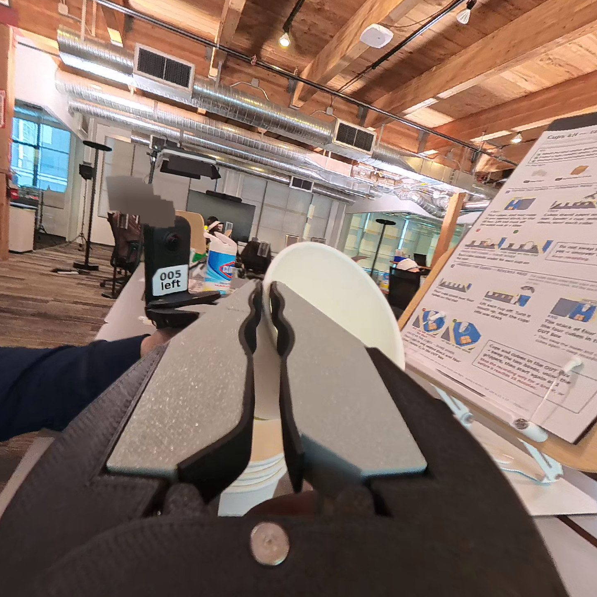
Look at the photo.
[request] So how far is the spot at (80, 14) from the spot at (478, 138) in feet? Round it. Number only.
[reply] 18
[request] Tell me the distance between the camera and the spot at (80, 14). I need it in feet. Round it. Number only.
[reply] 13
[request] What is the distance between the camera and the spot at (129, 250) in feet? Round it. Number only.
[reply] 13
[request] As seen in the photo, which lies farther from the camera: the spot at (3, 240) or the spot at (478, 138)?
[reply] spot at (478, 138)
